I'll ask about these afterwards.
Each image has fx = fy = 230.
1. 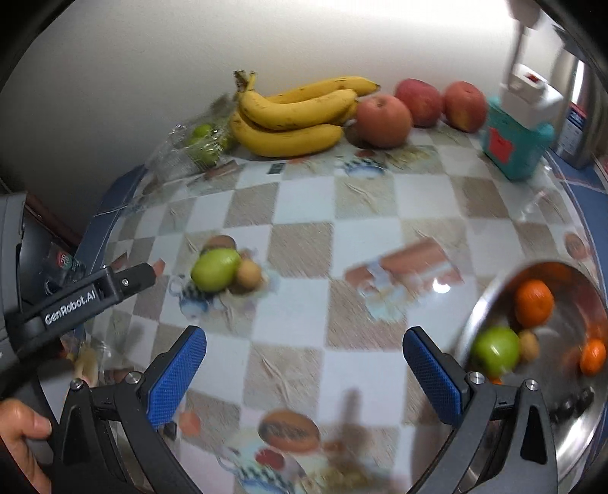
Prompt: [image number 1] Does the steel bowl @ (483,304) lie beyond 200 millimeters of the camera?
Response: no

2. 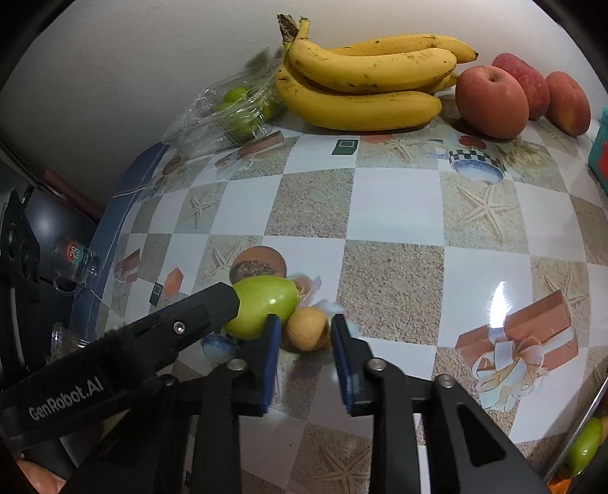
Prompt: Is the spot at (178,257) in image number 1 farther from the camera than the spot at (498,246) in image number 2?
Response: yes

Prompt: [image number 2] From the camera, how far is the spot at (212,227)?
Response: 218 millimeters

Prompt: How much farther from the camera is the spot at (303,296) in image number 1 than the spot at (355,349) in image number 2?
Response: 116 millimeters

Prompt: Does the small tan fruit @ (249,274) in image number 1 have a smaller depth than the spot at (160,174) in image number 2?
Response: yes

